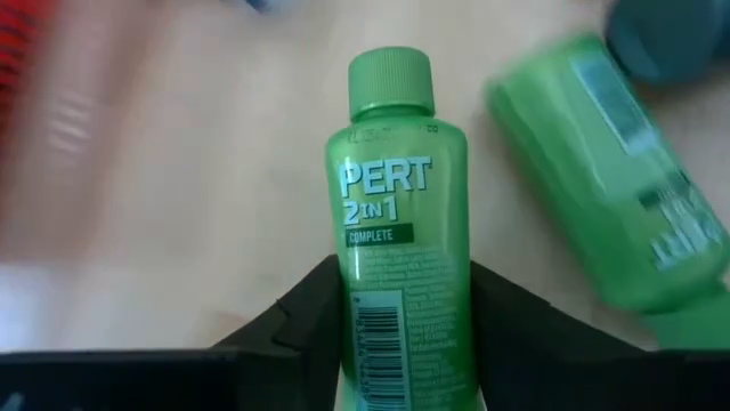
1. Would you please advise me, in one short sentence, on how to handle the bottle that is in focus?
Grip it gently around its sides and keep it upright, without squeezing hard enough to dent it.
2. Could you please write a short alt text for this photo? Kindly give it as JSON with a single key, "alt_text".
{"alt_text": "A green Pert 2 in 1 bottle between dark gripper jaws, with another green bottle blurred on a pale surface behind it."}
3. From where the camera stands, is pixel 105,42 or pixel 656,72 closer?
pixel 656,72
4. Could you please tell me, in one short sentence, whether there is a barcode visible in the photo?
Yes, there is a barcode visible in the photo.
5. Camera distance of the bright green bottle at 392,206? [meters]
0.083
